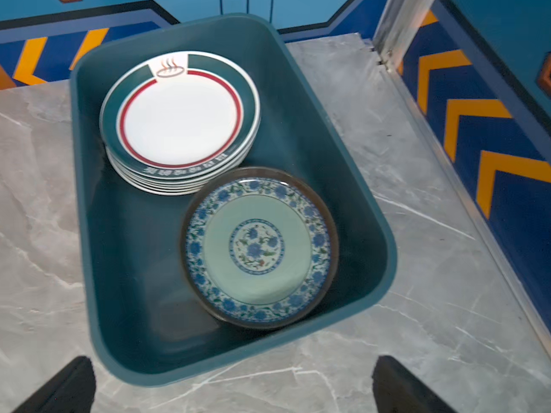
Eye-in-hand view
Q1. will need to grip the top plate at [180, 107], how wide is it
Measure in cm. Round it. Spell it out.
A1. eighteen centimetres

Q2. Find the true width of the plastic bin. Measure in cm. Round it. Spell it out.
A2. twenty-five centimetres

Q3. Would you mind estimating how wide the teal floral plate at [260, 238] is? Measure in cm. Round it. Spell it out.
A3. fifteen centimetres

Q4. Next, the distance between the top plate at [180, 107] and the plastic bin at [160, 341]. Measure in cm. Round it. Spell it out.
A4. twenty-five centimetres

